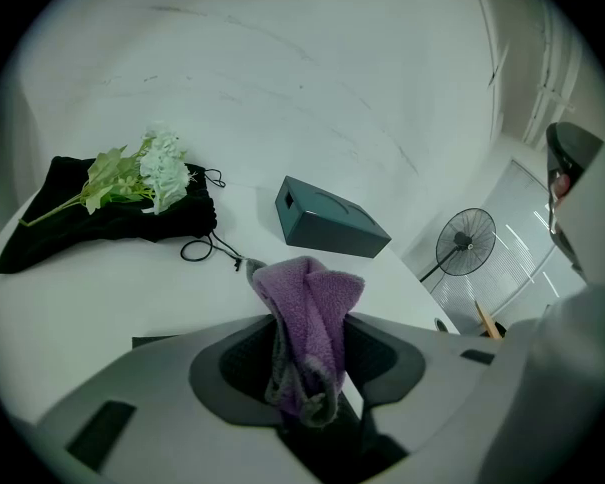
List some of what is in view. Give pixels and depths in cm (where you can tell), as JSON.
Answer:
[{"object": "notebook", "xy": [147, 340]}, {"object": "cloth", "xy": [307, 326], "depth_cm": 8.9}]

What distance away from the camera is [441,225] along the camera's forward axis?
1.484m

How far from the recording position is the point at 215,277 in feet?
0.482

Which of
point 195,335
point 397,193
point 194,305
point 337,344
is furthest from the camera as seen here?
point 397,193

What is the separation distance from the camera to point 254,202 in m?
0.302

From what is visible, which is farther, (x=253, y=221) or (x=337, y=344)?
(x=253, y=221)

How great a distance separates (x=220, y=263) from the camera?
163 millimetres

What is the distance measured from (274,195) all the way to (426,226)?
5.505 feet

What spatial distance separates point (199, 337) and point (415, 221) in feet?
4.537

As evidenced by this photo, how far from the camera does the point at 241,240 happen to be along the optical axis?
0.678 feet

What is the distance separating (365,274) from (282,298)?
23.8 cm

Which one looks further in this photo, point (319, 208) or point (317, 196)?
point (317, 196)

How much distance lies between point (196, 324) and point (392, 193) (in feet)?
2.585

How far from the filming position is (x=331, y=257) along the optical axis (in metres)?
0.277

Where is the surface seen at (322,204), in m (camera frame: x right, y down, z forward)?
(0.036, -0.069, 0.269)

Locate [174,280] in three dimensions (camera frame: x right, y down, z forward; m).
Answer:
(-0.126, 0.038, 0.121)

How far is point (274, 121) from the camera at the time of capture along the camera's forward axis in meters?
0.260

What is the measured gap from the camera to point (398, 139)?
0.409m
